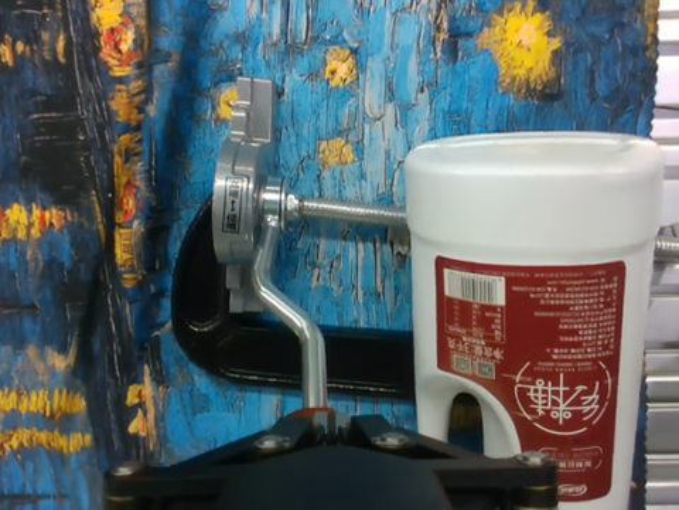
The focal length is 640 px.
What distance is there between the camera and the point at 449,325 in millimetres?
339

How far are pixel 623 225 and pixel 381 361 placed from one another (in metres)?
0.19

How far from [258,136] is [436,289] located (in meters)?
0.15

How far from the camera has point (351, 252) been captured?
43.4cm

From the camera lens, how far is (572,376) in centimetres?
32.1

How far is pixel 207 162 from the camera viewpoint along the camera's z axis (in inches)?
16.81

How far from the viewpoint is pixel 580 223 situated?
11.65 inches

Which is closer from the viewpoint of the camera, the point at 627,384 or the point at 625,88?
the point at 627,384

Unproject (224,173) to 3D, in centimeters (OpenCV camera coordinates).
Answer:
(-6.3, -4.4, 34.9)

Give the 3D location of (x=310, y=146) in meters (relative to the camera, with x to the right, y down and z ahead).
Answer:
(-0.019, -0.072, 0.422)

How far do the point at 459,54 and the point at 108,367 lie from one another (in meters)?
0.32

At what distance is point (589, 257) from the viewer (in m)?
0.30

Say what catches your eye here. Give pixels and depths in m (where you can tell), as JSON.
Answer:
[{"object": "black C-shaped clamp", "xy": [227, 333], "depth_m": 0.430}, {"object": "starry blue cloth", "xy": [14, 213], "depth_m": 0.431}, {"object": "lever", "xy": [287, 319]}, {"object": "white bottle", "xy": [531, 306], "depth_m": 0.313}]

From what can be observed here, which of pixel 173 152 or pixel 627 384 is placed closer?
pixel 627 384

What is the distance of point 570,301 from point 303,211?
17.3 centimetres

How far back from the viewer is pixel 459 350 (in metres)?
0.34

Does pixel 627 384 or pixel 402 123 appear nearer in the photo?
pixel 627 384

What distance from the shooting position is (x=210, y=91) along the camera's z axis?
41.8 centimetres
